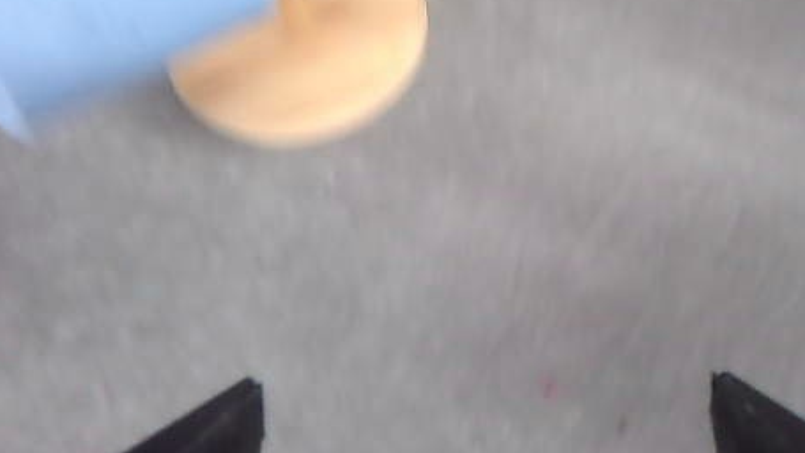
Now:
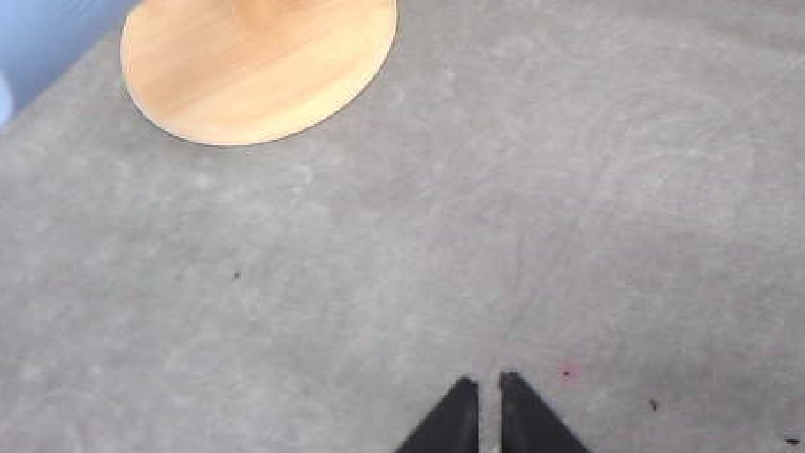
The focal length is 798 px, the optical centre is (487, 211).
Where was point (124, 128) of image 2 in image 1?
[163, 108]
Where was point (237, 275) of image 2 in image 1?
[259, 261]
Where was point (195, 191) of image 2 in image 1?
[225, 180]
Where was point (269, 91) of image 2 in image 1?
[303, 91]
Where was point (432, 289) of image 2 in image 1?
[436, 297]
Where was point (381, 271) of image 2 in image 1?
[391, 275]
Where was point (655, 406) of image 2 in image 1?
[624, 427]
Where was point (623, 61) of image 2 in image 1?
[633, 100]
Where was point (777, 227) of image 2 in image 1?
[753, 276]
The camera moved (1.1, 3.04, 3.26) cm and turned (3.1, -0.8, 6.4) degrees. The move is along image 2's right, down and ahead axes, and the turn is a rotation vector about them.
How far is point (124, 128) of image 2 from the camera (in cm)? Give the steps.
Match in image 1: (163, 108)
Lens distortion: small
Without the rotation = (163, 108) rotated by (-3.1, 0.8, -6.4) degrees = (170, 188)
Parallax in y = 188 − 128 = 60 px
Pixels from centre = 188 − 211 = -23 px
Depth = (focal length × move down − pixels from centre × move ahead) / parallax = (798 × 3.04 − (-23) × 3.26) / 60 = (2425.92 − (-74.98)) / 60 = 2500.9 / 60 = 41.7 cm
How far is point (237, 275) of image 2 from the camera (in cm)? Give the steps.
Match in image 1: (259, 261)
Lens distortion: small
Without the rotation = (259, 261) rotated by (-3.1, 0.8, -6.4) degrees = (279, 329)
Parallax in y = 329 − 275 = 54 px
Pixels from centre = 329 − 211 = 118 px
Depth = (focal length × move down − pixels from centre × move ahead) / parallax = (798 × 3.04 − 118 × 3.26) / 54 = (2425.92 − 384.68) / 54 = 2041.24 / 54 = 37.8 cm
